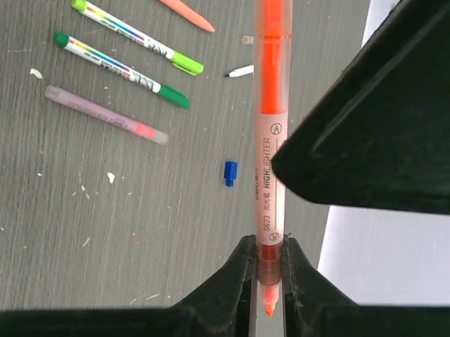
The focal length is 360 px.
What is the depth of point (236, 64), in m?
0.449
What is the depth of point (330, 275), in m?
0.795
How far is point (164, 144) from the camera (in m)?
0.384
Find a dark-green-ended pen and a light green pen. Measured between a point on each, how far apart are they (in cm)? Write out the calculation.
Dark-green-ended pen: pixel (69, 42), depth ≈ 27.9 cm
Light green pen: pixel (182, 62), depth ≈ 37.1 cm
Gap in the image plane ≈ 7.0 cm
Depth gap = 37.1 - 27.9 = 9.2 cm
Distance = √(gap in the image plane² + depth gap²) = √(7.0² + 9.2²) = 11.6 cm
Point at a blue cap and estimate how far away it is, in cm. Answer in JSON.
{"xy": [231, 166], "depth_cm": 46.6}
